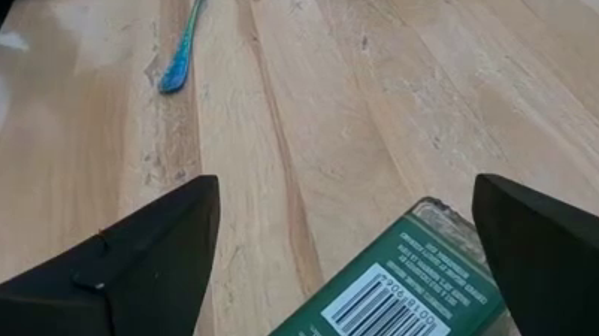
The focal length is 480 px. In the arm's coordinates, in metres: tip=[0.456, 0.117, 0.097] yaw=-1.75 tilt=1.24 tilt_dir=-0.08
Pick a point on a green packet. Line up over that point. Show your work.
Green packet: pixel (405, 297)
Spot straight below the gripper: (382, 298)
Gap right in the picture ~ 0.007 m
Gap up in the picture ~ -0.001 m
Picture right, in the arm's axes = (cos(yaw), sin(yaw)) = (cos(-1.75), sin(-1.75)) = (-0.178, -0.984)
Picture up, in the arm's axes = (-sin(yaw), cos(yaw)) = (0.984, -0.178)
Move = gap right * picture right + gap up * picture up = 0.007 * (-0.178, -0.984) + (-0.001) * (0.984, -0.178) = (-0.002, -0.007) m
Goal = tip + move = (0.456, 0.117) + (-0.002, -0.007) = (0.454, 0.110) m
Length of the move = sqrt((-0.002)**2 + (-0.007)**2) = 0.007 m
Lined up to begin with (within 0.02 m)? 0.007 < 0.02, so yes
